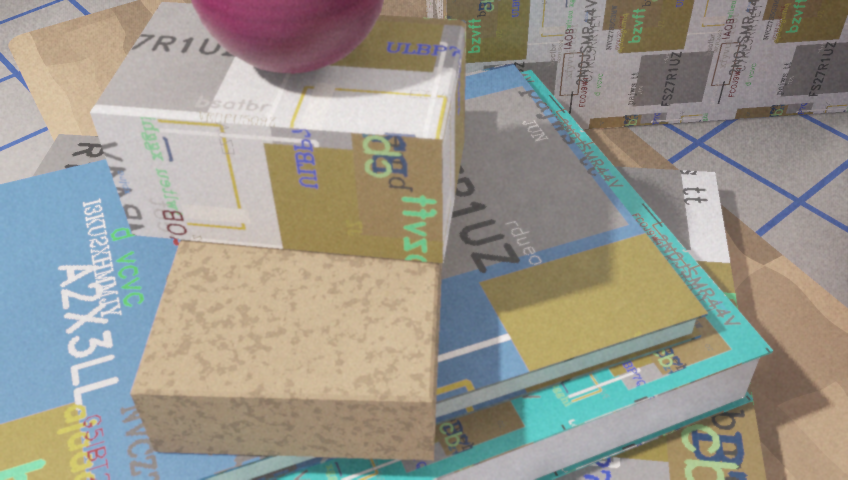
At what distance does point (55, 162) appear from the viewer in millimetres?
337

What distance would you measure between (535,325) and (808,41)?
0.612 ft

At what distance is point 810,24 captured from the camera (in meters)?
0.339

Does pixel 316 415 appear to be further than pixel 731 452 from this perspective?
No

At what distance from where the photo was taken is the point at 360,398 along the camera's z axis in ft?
0.630

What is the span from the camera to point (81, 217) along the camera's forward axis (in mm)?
267

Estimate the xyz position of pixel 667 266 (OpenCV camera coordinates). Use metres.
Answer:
(0.066, 0.007, 0.249)

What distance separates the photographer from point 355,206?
0.681 feet

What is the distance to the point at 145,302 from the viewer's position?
244 mm

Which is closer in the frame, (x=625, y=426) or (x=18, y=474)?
(x=18, y=474)

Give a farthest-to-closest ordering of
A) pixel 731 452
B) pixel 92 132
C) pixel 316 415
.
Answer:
pixel 92 132
pixel 731 452
pixel 316 415

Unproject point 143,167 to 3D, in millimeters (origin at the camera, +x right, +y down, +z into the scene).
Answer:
(-64, -17, 209)

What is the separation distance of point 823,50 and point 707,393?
0.559 feet

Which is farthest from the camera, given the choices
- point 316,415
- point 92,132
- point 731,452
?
point 92,132

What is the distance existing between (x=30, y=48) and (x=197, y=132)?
0.261 metres

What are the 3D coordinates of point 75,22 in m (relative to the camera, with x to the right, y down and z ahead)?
(-0.164, -0.102, 0.431)

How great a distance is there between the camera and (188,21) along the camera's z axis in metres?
0.223

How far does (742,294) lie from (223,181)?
0.182 meters

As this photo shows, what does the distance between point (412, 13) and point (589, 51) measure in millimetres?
119

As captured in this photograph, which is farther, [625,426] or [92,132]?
[92,132]

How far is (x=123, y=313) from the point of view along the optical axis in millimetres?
241

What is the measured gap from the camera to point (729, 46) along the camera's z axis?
0.343 metres
